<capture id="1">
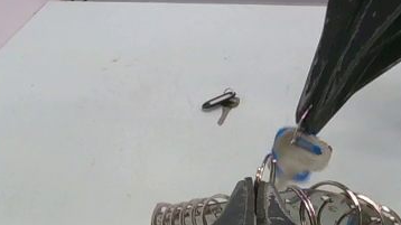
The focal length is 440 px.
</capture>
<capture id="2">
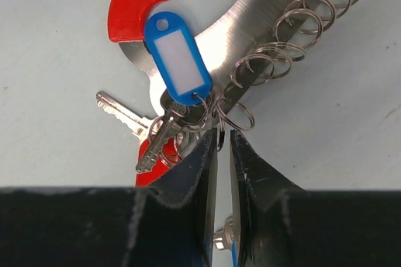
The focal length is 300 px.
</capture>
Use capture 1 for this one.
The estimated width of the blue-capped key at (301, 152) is 27 mm.
